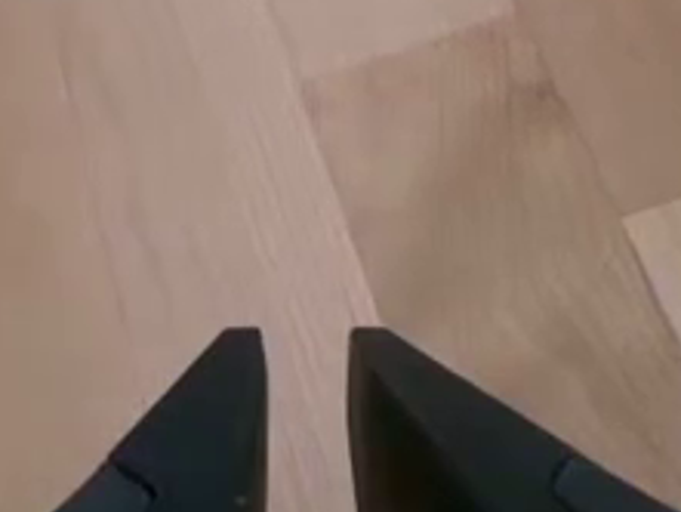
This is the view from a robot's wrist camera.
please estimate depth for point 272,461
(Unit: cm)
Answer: 18 cm.
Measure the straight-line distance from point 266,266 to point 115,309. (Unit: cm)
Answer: 3 cm.
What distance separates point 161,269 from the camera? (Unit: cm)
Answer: 19 cm.
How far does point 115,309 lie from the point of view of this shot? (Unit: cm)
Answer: 19 cm.
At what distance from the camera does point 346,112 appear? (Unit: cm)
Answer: 20 cm.
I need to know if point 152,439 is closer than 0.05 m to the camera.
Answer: No.
